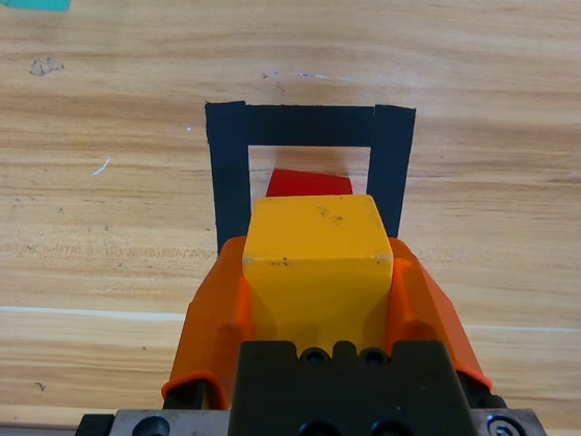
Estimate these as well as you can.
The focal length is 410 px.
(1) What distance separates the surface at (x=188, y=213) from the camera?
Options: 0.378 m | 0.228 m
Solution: 0.228 m
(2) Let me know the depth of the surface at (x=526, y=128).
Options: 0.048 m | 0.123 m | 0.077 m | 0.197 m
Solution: 0.197 m
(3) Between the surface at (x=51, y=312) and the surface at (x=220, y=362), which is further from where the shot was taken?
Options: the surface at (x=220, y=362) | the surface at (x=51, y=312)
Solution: the surface at (x=51, y=312)
